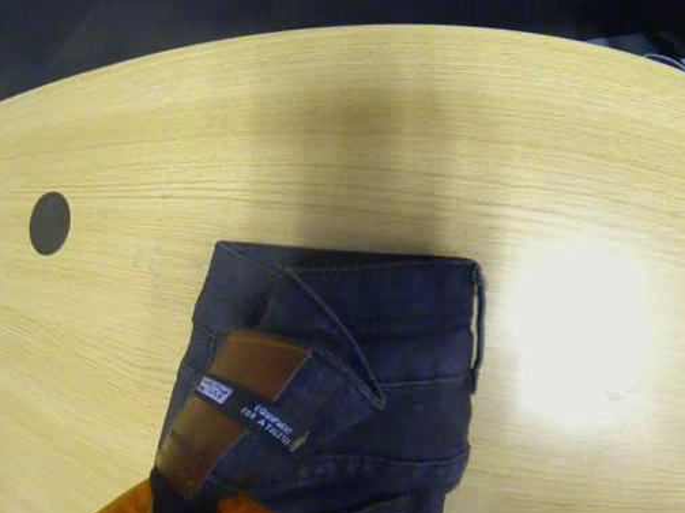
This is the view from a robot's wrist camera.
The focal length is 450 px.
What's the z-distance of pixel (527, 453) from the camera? 201mm.
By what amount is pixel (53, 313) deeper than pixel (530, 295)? 89mm.
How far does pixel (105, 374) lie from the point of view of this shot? 280mm.
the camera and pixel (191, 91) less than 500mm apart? Yes.
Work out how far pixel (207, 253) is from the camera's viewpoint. 267mm.
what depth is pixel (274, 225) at 256mm.
